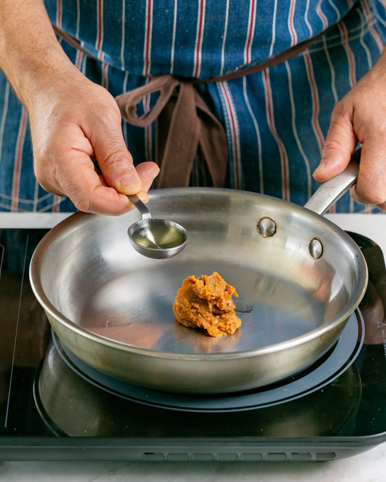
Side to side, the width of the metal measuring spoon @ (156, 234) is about thirty-six millimetres.
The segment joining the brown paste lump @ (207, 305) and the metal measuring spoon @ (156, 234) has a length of ninety millimetres.
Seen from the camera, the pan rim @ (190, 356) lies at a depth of four hundred ninety-nine millimetres.
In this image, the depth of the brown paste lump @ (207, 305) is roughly five hundred ninety-nine millimetres.
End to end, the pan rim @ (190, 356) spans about two hundred twenty millimetres.
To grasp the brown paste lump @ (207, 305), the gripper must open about fifty-two millimetres.
